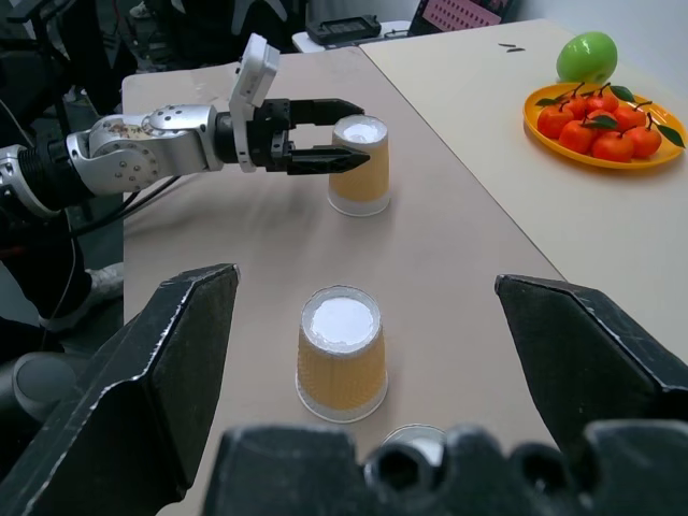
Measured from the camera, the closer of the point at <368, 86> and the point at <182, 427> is the point at <182, 427>.
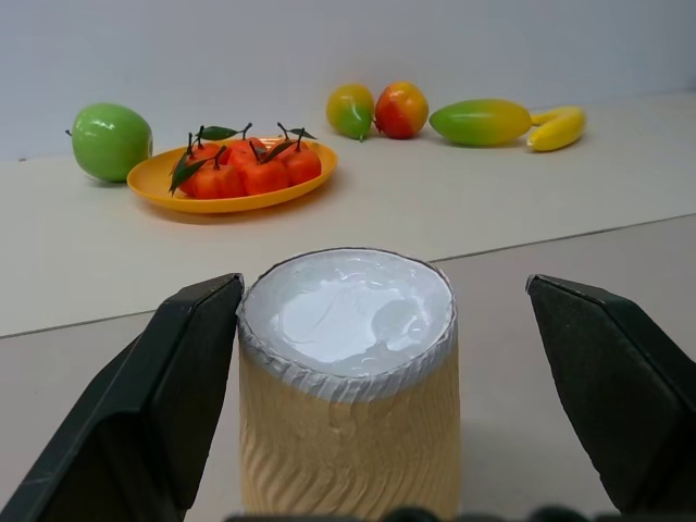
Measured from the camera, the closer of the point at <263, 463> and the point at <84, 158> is the point at <263, 463>.
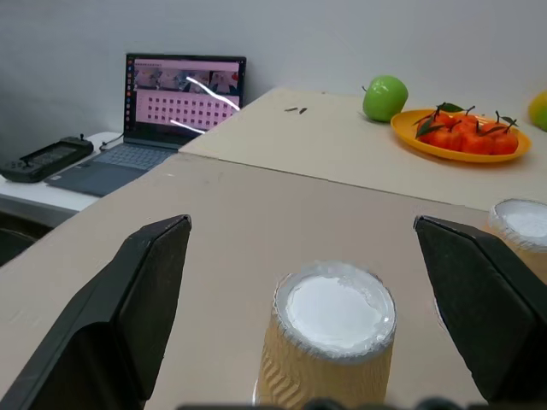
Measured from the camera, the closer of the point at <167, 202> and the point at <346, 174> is the point at <167, 202>.
